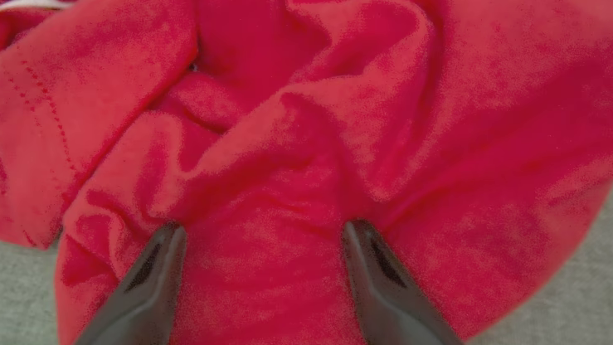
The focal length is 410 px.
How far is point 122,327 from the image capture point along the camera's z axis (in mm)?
68

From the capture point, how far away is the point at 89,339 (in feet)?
0.211

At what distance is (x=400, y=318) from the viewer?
73 millimetres

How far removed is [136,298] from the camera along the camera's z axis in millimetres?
74

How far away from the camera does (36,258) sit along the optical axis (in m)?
0.099
